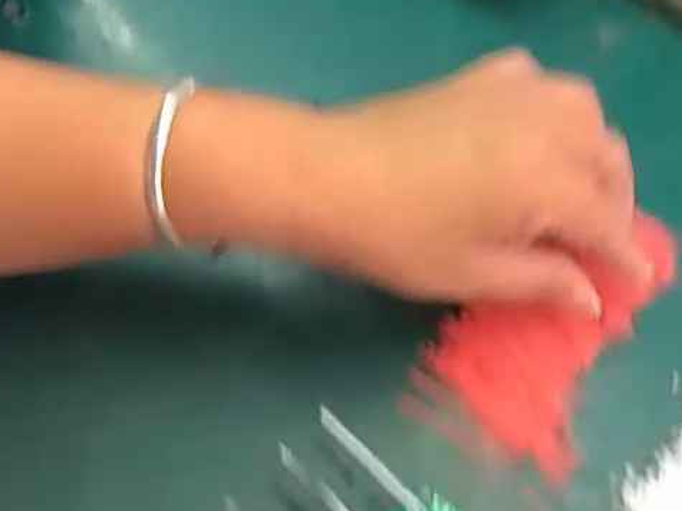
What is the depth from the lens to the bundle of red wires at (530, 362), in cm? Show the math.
Opposite edges: (641, 211), (511, 457)
Physical size across the view ≈ 10.4 cm
Apparent size = √((641 - 511)² + (457 - 211)²) = 278 px
Focal length ≈ 820 px
Depth = focal length × physical size / apparent size = 820 × 10.4 / 278 = 30.7 cm
